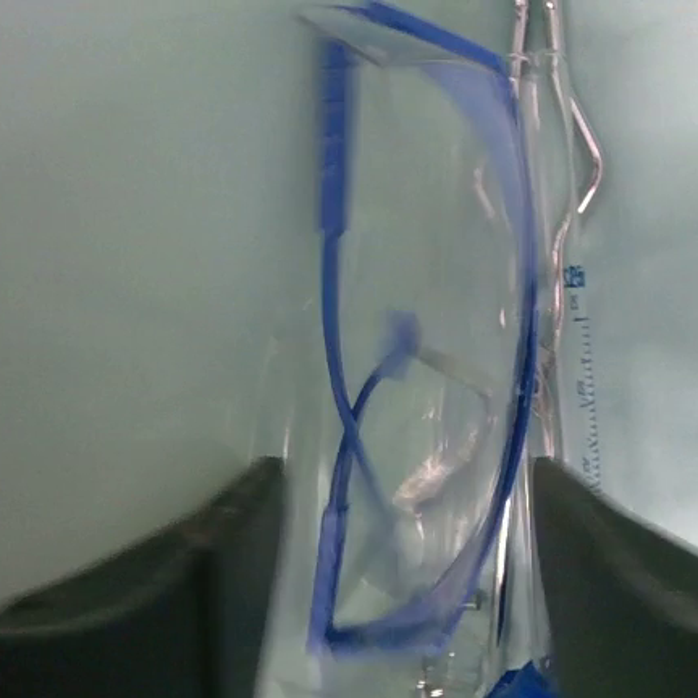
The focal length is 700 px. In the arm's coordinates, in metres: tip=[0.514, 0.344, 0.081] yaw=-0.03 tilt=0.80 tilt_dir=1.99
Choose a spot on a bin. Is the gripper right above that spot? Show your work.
Bin: at (41, 243)
Where the gripper would land: (480, 423)
Error right in the image ≈ -0.027 m
Error up in the image ≈ 0.047 m
Image right, in the arm's axes = (cos(yaw), sin(yaw)) = (cos(-0.03), sin(-0.03)) = (1.000, -0.030)
Image up, in the arm's axes = (-sin(yaw), cos(yaw)) = (0.030, 1.000)
Move = error right × image right + error up × image up = -0.027 × (1.000, -0.030) + 0.047 × (0.030, 1.000) = (-0.026, 0.048) m
Goal = tip + move = (0.514, 0.344) + (-0.026, 0.048) = (0.488, 0.392) m
Distance to move = √((-0.026)² + 0.048²) = 0.055 m
Lined up (within 0.02 m)? 0.055 ≥ 0.02, so no
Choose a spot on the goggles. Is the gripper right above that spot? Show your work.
Goggles: at (416, 323)
Where the gripper would land: (480, 423)
Error right in the image ≈ -0.014 m
Error up in the image ≈ 0.028 m
Image right, in the arm's axes = (cos(yaw), sin(yaw)) = (cos(-0.03), sin(-0.03)) = (1.000, -0.030)
Image up, in the arm's axes = (-sin(yaw), cos(yaw)) = (0.030, 1.000)
Move = error right × image right + error up × image up = -0.014 × (1.000, -0.030) + 0.028 × (0.030, 1.000) = (-0.013, 0.028) m
Goal = tip + move = (0.514, 0.344) + (-0.013, 0.028) = (0.501, 0.372) m
Distance to move = √((-0.013)² + 0.028²) = 0.031 m
Lined up (within 0.02 m)? 0.031 ≥ 0.02, so no
